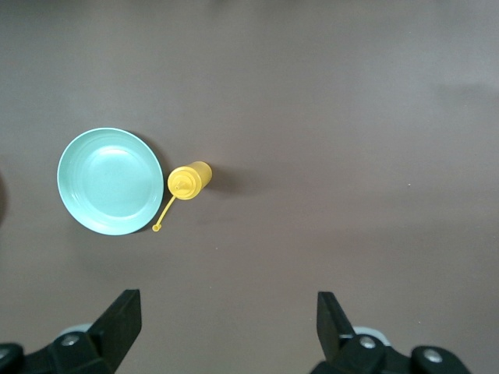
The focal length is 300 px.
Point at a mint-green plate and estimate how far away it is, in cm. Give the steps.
Location: (109, 181)
Edge pixels: (110, 128), (110, 234)
Size in the image = 234 - 128 = 106 px
Actual size: about 19.8 cm
Distance = focal length * actual size / size in the image = 300 * 19.8 / 106 = 56.0 cm
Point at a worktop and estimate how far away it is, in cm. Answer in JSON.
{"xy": [351, 117], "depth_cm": 53.9}
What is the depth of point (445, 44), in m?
0.513
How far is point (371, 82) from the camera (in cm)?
52.7
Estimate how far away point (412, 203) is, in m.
0.561
